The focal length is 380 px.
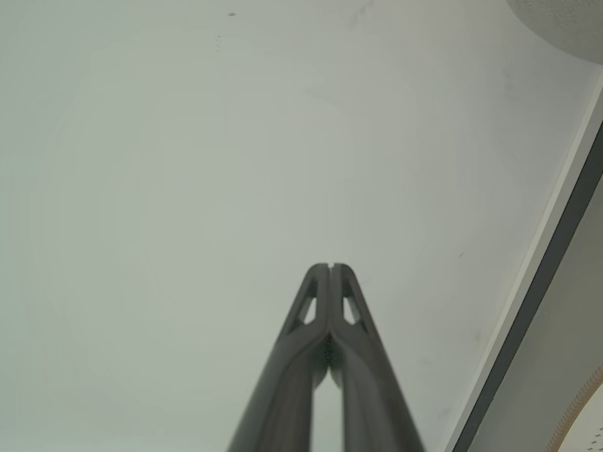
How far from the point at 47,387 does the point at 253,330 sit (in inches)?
17.23

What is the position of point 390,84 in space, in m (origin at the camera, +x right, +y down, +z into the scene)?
(0.128, -0.205, 0.553)

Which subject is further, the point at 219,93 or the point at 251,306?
the point at 251,306

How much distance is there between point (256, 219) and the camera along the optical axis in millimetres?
635

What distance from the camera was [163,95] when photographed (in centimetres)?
56.1

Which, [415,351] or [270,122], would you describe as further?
[415,351]

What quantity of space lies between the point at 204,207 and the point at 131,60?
22.2 centimetres

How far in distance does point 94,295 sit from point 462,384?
755 millimetres

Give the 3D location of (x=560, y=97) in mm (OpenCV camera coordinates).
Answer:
(394, -197, 553)

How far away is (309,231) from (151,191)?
10.01 inches

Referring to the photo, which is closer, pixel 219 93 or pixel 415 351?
pixel 219 93

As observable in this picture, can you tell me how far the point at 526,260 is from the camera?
2.177 ft

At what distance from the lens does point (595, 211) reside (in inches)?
22.46

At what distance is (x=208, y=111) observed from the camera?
57.0cm

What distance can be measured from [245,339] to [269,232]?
0.766 feet

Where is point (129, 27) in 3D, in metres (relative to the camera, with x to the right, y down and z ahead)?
(-0.225, -0.259, 0.528)

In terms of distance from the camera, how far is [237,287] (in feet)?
2.25

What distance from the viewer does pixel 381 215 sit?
2.067 ft

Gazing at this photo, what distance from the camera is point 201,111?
0.57 m

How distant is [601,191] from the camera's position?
0.57 m

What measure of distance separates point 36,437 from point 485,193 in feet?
3.44
